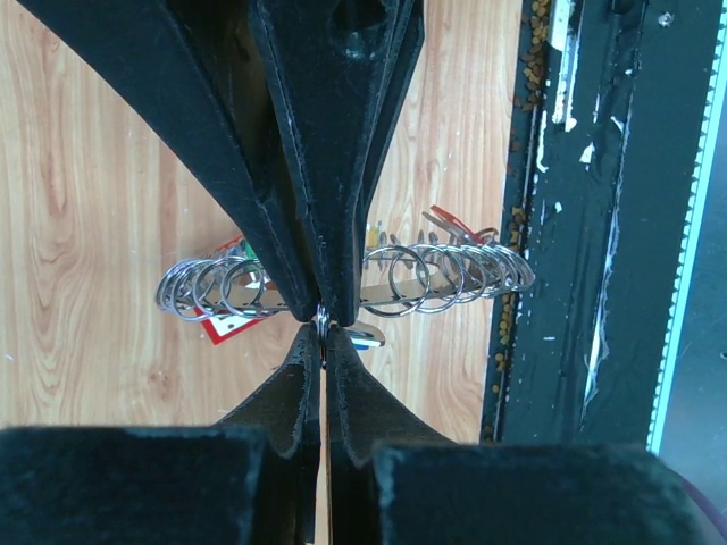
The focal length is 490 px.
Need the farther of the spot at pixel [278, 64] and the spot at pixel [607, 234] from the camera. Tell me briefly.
The spot at pixel [607, 234] is deeper.
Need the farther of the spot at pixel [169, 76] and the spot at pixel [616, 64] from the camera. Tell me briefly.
The spot at pixel [616, 64] is deeper.
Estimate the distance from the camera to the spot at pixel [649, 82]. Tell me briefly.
Estimated at 14.8 inches.
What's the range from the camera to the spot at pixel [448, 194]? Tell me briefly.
It's about 15.4 inches away.
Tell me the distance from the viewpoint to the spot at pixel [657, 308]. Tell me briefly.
The camera is 15.8 inches from the spot at pixel [657, 308].
